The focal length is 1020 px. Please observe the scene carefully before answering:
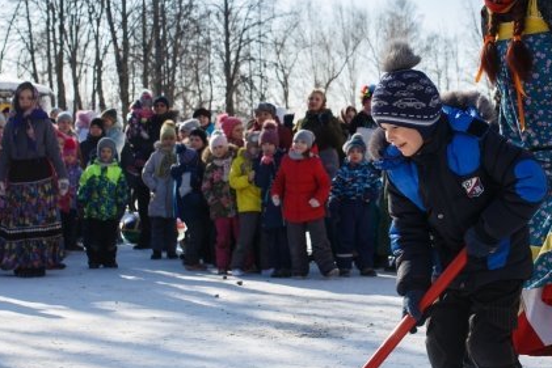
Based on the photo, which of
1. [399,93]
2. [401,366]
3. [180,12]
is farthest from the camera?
[180,12]

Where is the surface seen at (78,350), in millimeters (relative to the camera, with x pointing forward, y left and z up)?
(6530, 1217, -1029)

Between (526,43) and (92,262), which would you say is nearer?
(526,43)

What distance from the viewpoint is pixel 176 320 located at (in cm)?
768

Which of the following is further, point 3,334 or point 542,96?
point 3,334

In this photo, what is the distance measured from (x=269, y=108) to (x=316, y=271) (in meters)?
1.94

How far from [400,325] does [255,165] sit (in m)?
7.30

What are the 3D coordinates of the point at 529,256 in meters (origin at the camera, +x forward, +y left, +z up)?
(3.80, -0.96, -0.28)

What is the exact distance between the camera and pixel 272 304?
850cm

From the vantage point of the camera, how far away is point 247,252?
435 inches

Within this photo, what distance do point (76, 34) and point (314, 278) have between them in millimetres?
35194

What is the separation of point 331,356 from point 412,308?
2336mm

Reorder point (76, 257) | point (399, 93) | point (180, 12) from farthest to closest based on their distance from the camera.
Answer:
point (180, 12), point (76, 257), point (399, 93)

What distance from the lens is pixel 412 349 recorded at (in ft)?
20.4

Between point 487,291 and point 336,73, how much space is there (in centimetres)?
5819

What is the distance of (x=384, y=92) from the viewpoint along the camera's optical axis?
3701 mm

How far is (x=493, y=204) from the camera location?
3.59 metres

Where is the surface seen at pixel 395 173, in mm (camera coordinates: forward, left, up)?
(3849, -454, 40)

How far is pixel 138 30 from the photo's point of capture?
128 ft

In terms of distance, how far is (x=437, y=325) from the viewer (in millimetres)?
3934

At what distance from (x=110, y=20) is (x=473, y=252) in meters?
36.2

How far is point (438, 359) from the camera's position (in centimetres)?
396
